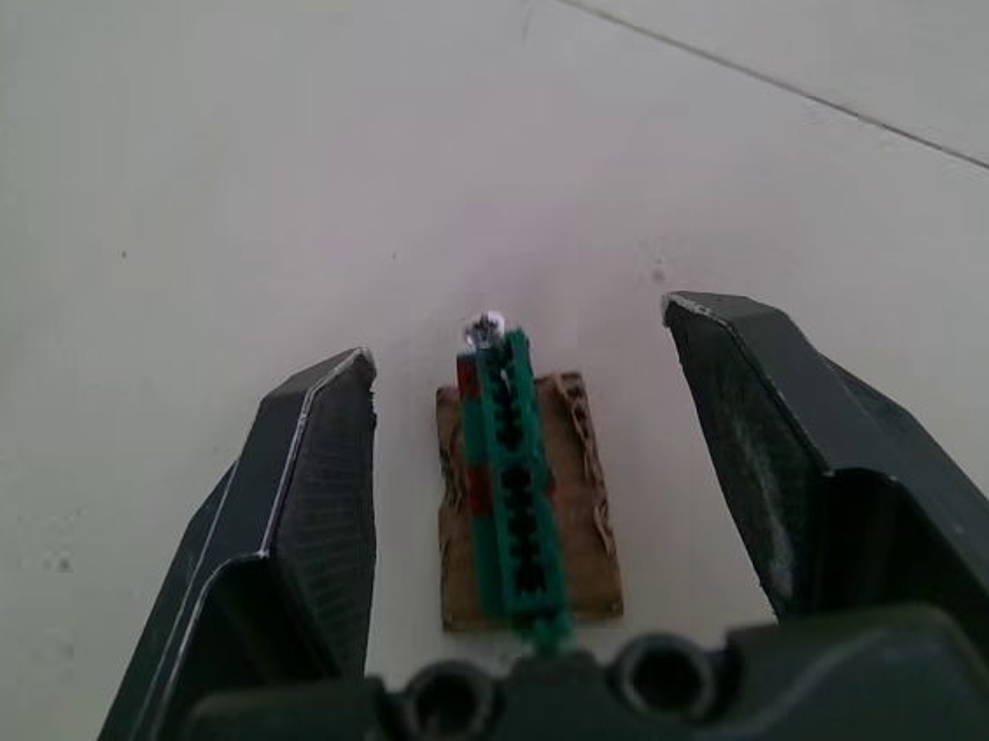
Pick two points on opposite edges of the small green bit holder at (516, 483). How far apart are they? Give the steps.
Actual span ≈ 1.1 cm
Endpoints: (468, 489), (549, 479)
Span in pixels = √((549 - 468)² + (489 - 479)²) = 82 px
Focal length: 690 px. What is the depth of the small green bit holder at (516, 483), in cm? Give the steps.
Depth = focal length × actual span / span in pixels = 690 × 1.1 / 82 = 9.3 cm
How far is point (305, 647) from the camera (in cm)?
6.6
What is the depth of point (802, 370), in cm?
6.9
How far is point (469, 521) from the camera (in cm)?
9.6
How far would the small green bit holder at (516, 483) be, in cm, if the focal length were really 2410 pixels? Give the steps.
Depth = focal length × actual span / span in pixels = 2410 × 1.1 / 82 = 32.3 cm
